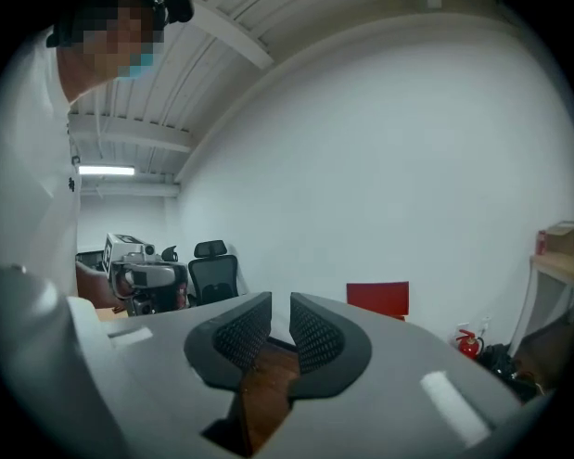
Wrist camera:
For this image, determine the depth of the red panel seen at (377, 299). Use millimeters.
579

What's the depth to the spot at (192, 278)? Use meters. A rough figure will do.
1.09

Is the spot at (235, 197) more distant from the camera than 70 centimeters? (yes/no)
yes

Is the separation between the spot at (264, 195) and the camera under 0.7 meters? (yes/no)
no

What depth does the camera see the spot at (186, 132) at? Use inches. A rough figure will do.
57

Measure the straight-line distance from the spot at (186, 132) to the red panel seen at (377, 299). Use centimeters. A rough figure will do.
264

